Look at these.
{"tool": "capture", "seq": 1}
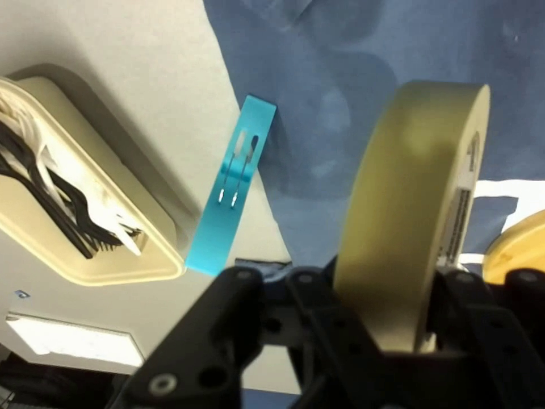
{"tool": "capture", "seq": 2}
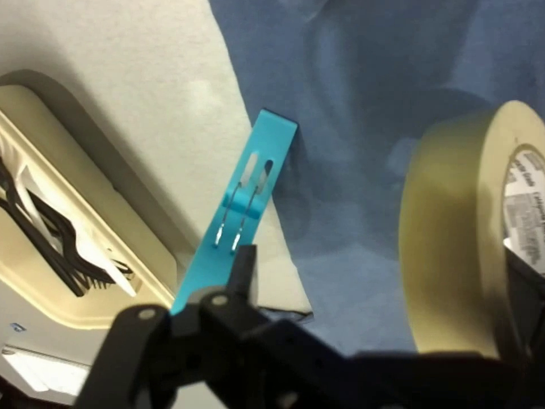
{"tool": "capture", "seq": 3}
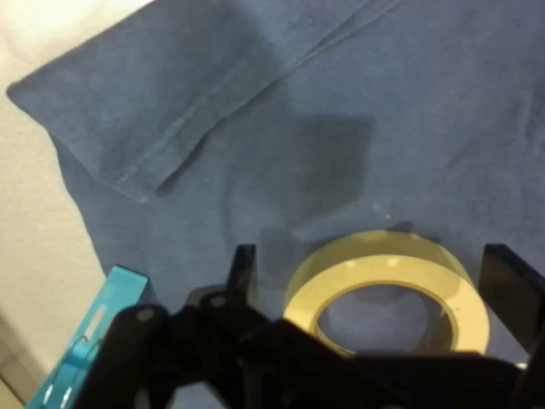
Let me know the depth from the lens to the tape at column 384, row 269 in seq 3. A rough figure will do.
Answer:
~8 inches
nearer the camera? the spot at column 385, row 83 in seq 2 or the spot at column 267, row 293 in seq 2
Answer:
the spot at column 385, row 83 in seq 2
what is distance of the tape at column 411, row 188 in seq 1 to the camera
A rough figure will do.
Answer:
~5 inches
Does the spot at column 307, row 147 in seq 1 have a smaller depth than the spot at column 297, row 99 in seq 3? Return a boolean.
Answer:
false
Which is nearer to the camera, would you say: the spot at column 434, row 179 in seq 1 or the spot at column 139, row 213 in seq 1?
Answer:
the spot at column 434, row 179 in seq 1
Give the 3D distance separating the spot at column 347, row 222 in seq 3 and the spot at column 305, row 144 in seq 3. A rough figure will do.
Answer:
~2 inches
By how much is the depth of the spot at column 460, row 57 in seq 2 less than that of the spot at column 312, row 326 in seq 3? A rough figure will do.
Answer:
2 inches
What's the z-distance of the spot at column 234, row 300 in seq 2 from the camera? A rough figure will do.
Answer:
~5 inches
